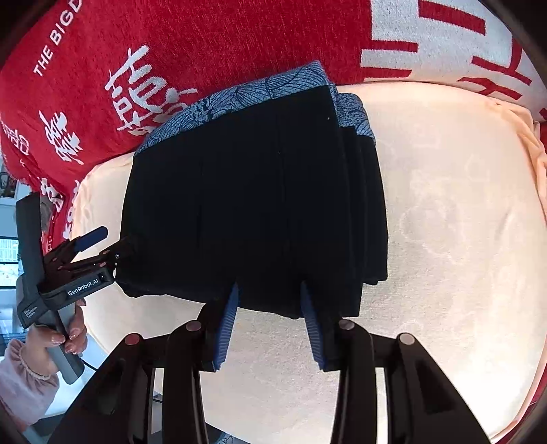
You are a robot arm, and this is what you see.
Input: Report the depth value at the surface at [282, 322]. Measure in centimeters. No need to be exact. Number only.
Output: 18
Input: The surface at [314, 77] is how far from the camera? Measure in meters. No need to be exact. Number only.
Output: 0.13
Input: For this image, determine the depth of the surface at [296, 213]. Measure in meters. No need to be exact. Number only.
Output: 0.13
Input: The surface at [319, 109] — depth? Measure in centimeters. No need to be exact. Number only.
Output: 13
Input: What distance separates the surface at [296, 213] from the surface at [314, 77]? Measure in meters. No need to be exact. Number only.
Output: 0.11
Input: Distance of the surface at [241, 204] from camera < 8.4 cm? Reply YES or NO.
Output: NO.
